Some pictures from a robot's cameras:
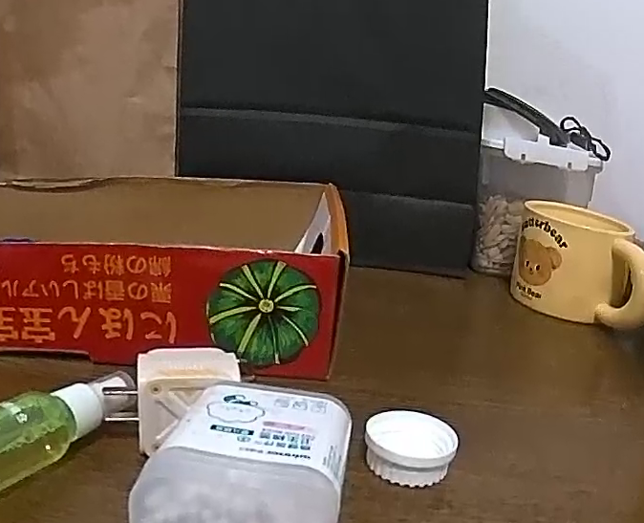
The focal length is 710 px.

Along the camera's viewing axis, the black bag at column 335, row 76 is 59.1 centimetres out.
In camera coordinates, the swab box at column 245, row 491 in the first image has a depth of 20.6 centimetres.
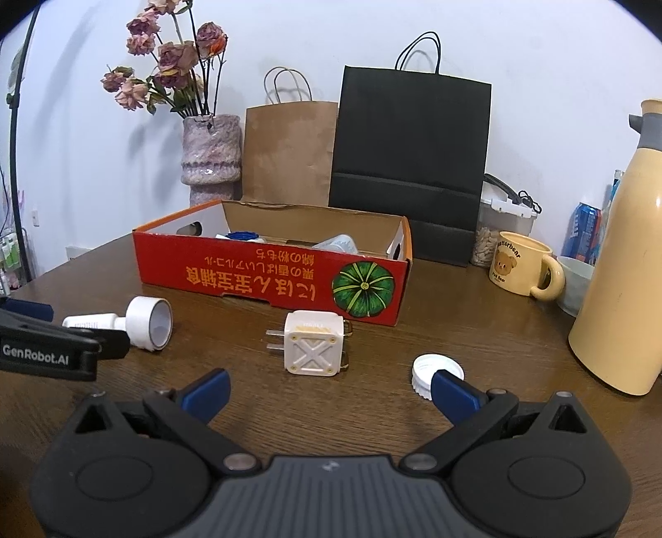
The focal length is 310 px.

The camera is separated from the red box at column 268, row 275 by 30.7 centimetres.
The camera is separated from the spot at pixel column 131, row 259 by 43.2 centimetres.
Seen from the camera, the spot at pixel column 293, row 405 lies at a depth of 20.4 centimetres.
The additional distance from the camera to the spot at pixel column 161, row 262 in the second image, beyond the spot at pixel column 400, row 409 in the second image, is 12.2 centimetres.
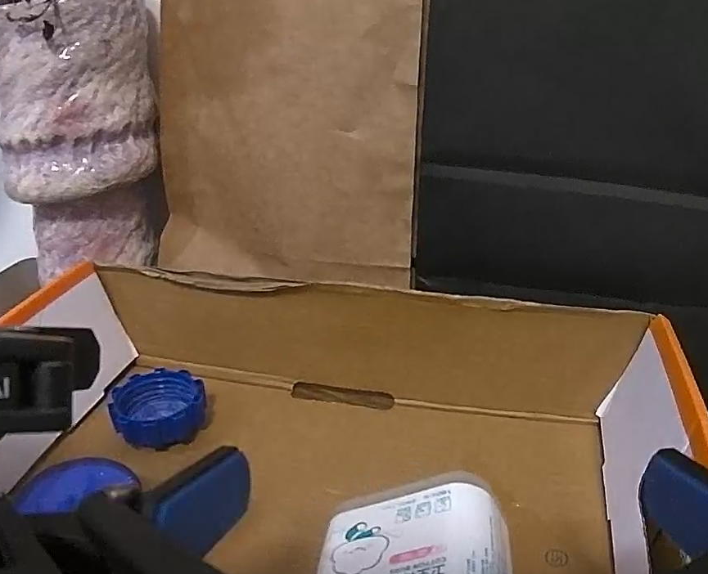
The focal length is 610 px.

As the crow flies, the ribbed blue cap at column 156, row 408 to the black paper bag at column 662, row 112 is 29.9 centimetres.
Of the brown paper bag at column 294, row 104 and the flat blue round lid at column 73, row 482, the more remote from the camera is the brown paper bag.
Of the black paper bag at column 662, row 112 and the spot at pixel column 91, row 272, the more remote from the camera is the spot at pixel column 91, row 272.
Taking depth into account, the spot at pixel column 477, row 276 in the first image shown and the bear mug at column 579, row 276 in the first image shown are 11.9 centimetres apart.
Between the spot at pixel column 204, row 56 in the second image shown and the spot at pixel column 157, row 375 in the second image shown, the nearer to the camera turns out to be the spot at pixel column 157, row 375 in the second image shown.
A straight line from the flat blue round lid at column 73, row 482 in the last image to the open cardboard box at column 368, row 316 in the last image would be 17.0 centimetres long.
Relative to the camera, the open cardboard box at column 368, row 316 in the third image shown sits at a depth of 31.9 centimetres.
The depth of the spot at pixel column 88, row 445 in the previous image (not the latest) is 4.8 centimetres.
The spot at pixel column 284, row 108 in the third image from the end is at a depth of 59.9 centimetres.
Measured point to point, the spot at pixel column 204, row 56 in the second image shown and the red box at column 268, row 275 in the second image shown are 44.9 centimetres apart.
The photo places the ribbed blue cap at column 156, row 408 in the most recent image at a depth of 30.5 centimetres.
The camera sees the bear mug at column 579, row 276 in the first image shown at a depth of 53.2 centimetres.
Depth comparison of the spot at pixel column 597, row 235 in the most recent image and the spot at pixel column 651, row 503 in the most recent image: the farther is the spot at pixel column 597, row 235 in the most recent image.
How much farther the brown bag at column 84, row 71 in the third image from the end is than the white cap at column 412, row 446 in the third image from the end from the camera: 34.6 centimetres.
